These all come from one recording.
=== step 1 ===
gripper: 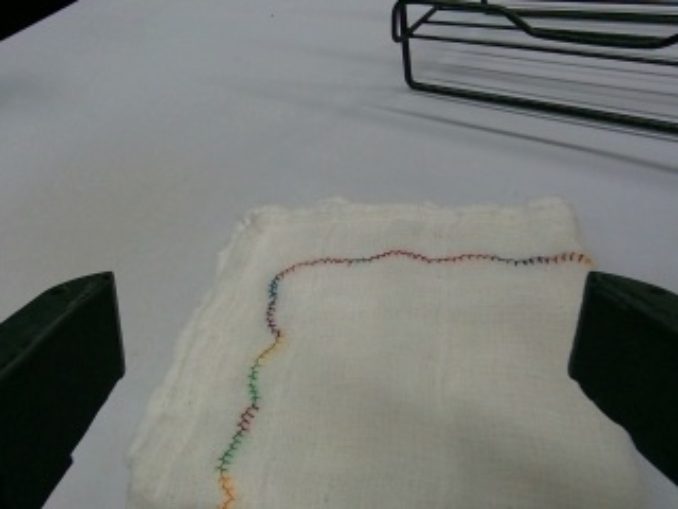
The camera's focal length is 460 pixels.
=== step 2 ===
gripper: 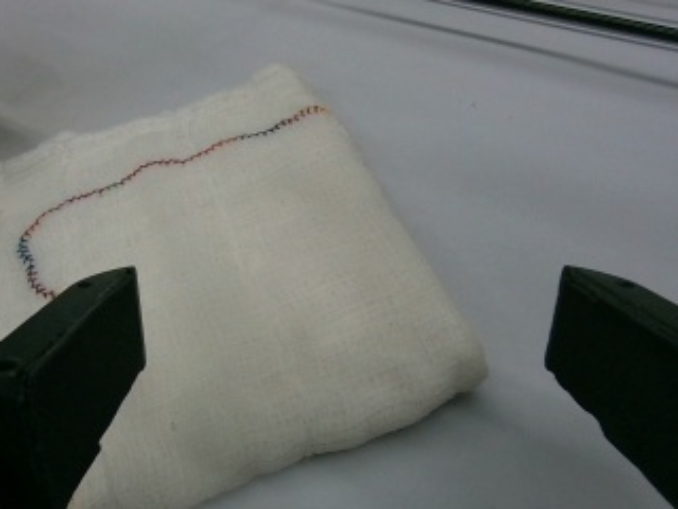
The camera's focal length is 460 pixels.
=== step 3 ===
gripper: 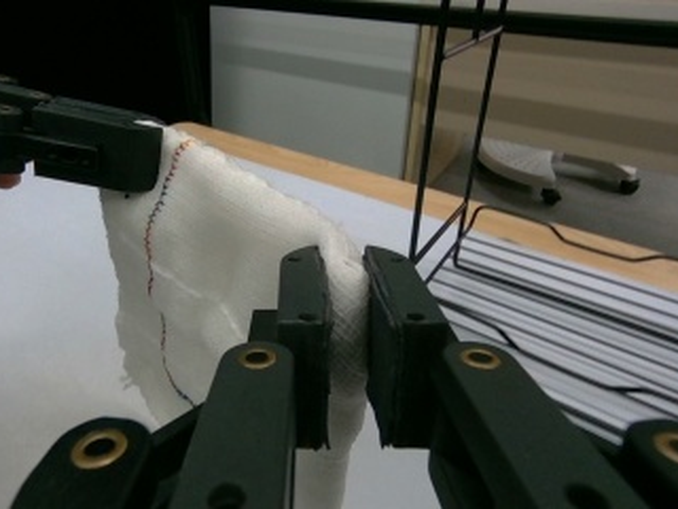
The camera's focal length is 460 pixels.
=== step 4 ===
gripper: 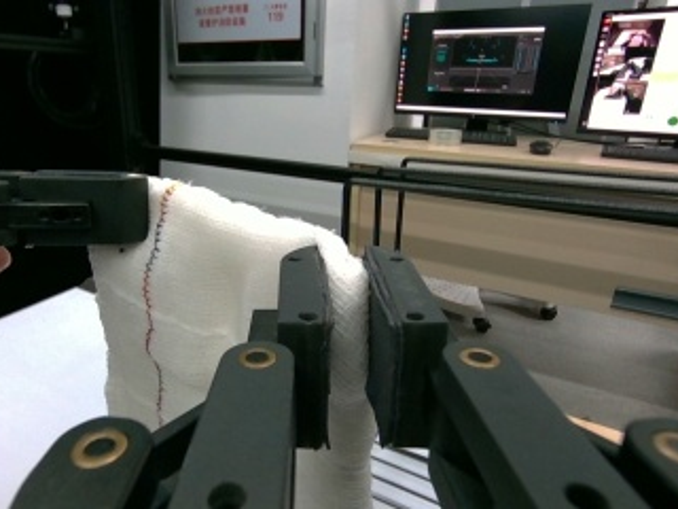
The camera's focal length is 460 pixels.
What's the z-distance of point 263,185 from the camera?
1.686 metres
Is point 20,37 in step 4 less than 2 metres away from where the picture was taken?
yes
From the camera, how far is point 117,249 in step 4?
0.162 metres
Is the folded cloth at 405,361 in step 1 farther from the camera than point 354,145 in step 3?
no
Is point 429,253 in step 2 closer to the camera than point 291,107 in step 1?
yes
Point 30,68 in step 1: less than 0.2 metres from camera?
no
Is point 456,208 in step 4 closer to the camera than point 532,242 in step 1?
no
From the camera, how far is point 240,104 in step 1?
0.310 metres
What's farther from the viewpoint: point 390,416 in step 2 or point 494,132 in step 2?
point 494,132 in step 2
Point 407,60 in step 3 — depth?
1.446 metres
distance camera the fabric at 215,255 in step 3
0.144 metres
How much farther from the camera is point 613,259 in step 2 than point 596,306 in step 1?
0.058 metres
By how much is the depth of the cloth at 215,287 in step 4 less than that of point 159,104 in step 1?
0.181 metres
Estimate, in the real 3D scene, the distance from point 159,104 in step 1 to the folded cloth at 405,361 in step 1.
0.274 metres
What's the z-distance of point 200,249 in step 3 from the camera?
0.148 metres
